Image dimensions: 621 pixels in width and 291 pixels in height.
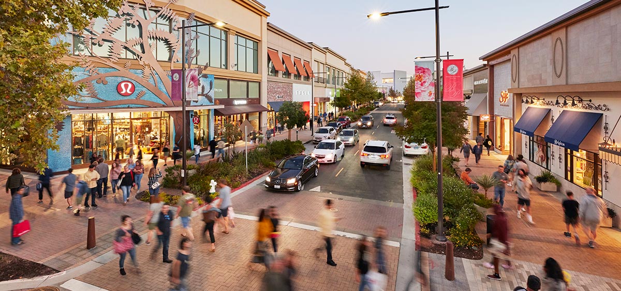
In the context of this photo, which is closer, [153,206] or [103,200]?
[153,206]

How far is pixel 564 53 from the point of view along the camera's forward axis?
620 inches

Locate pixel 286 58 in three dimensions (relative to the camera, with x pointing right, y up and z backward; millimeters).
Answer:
(-3230, 11855, -45656)

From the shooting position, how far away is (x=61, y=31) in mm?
9281

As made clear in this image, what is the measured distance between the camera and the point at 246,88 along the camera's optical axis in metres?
34.0

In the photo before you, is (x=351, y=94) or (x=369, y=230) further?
(x=351, y=94)

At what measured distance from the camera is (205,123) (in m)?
28.5

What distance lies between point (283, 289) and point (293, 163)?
12.3 metres

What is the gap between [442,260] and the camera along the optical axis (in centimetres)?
930

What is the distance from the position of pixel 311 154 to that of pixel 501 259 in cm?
1598

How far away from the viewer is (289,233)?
1112cm

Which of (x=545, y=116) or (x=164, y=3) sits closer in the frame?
(x=545, y=116)

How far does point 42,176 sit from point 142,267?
26.8 feet

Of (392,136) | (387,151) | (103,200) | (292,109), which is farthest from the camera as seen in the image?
(392,136)

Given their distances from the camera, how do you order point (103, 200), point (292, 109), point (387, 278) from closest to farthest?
point (387, 278), point (103, 200), point (292, 109)

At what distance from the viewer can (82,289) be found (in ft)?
24.9

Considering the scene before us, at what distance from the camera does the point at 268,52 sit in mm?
39844

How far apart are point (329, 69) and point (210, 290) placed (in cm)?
6859

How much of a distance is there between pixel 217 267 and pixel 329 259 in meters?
2.95

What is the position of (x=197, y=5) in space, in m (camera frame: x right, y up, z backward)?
(-8.84, 10.92, -26.02)

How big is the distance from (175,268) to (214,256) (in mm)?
3058

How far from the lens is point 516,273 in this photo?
8516 millimetres

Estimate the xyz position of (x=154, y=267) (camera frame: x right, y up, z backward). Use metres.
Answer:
(-4.06, -3.16, -8.66)
